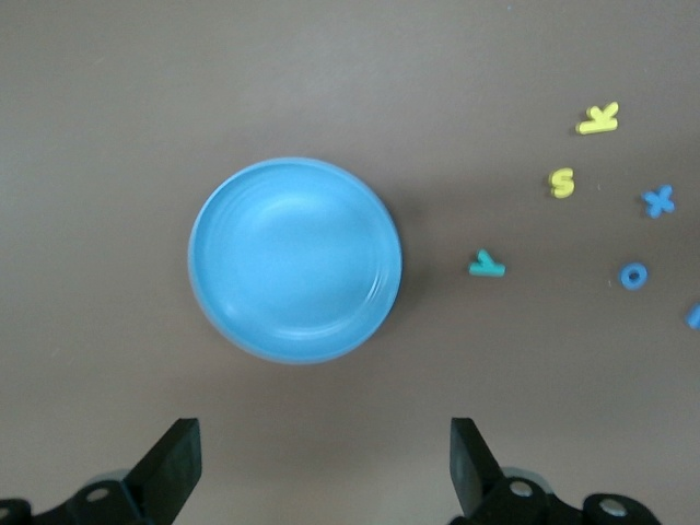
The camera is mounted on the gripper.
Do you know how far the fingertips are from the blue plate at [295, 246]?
The blue plate at [295, 246] is 0.26 meters away.
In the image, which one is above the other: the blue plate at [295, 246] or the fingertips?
In the image, the blue plate at [295, 246] is above the fingertips.
